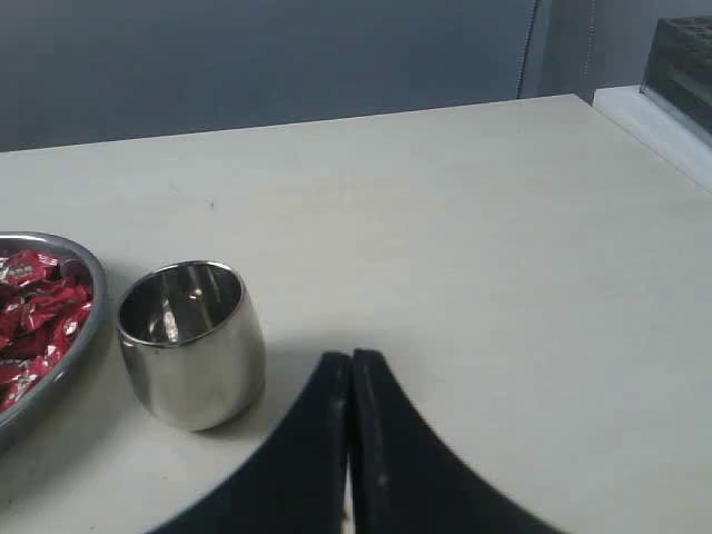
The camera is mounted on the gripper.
Q: Please say if the bowl at (78, 261) is on the left or right of the tool.
A: left
Q: Give the straight-line distance between the cup at (218, 344) and the tool tip. (in mm) Leave out the unit.
A: 170
Q: How far away along the pointing direction is the bowl at (78, 261) from the gripper fingertips in mm? Leave out the unit.
A: 267
